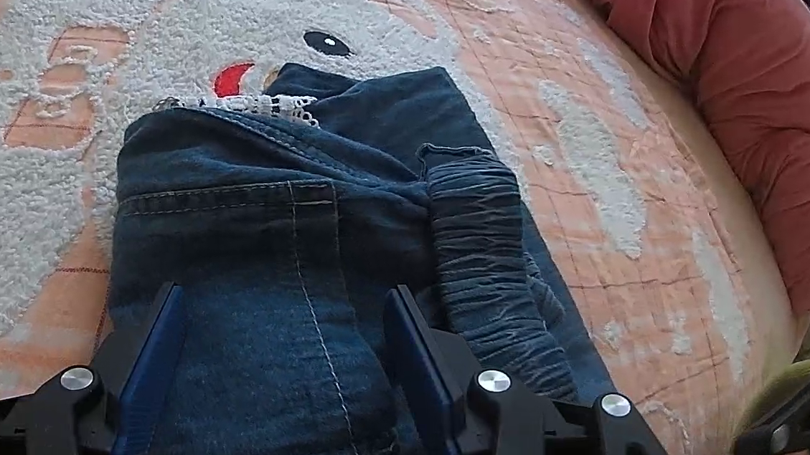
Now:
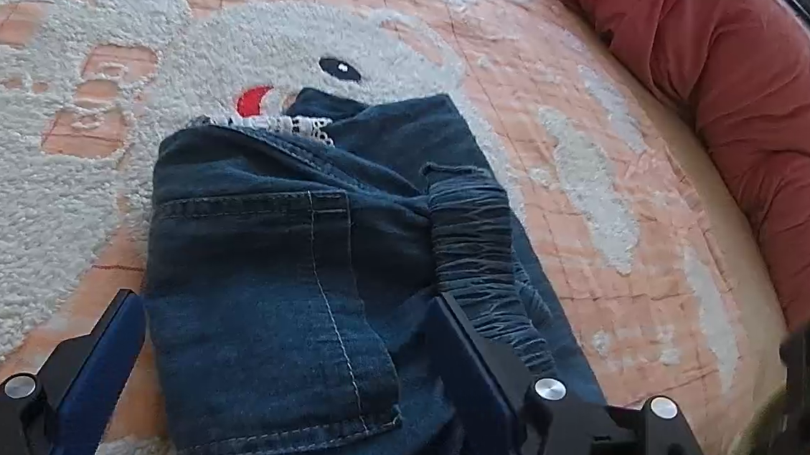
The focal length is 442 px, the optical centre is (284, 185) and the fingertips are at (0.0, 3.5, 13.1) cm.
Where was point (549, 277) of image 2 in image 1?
[557, 265]
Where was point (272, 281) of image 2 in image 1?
[250, 287]
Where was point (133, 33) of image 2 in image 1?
[104, 13]
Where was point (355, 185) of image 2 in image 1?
[343, 171]
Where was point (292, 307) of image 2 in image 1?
[272, 318]
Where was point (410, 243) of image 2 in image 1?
[407, 238]
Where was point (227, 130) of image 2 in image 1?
[197, 113]
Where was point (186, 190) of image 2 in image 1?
[151, 184]
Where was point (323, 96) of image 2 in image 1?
[308, 72]
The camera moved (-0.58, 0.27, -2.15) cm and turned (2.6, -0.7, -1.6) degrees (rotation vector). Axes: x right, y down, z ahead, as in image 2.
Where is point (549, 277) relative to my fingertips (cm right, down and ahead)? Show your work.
In image 1: (557, 265)
Lens distortion: too large to triangulate
Depth ≈ 22.7 cm
Right of the camera ≈ 15.9 cm
Down from the camera ≈ 5.5 cm
From the fingertips = (right, down, depth) - fingertips = (15.9, 5.5, 22.7) - (0.0, 3.5, 13.1) = (15.9, 2.0, 9.6) cm
Is that point where the fingertips would close? no
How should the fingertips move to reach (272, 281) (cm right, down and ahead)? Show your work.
In image 1: (250, 287)
Lens distortion: small
With the camera's turn undone = (250, 287) rotated by (-2.6, 0.7, 1.6) degrees = (252, 307)
Shift in y = 307 - 281 = 26 px
Pixels from centre = 307 - 185 = 122 px
Depth = (focal length × move down - pixels from centre × move ahead) / shift = (442 × 0.27 - 122 × (-2.15)) / 26 = (119.34 - (-262.3)) / 26 = 381.64 / 26 = 14.7 cm
Right of the camera = (x - centre x) × depth / focal length = (272 - 284) × 14.7 / 442 = -0.4 cm
Down from the camera = (y - centre y) × depth / focal length = (281 - 185) × 14.7 / 442 = 3.2 cm
From the fingertips = (right, down, depth) - fingertips = (-0.4, 3.2, 14.7) - (0.0, 3.5, 13.1) = (-0.4, -0.3, 1.6) cm
Is that point where the fingertips would close? no
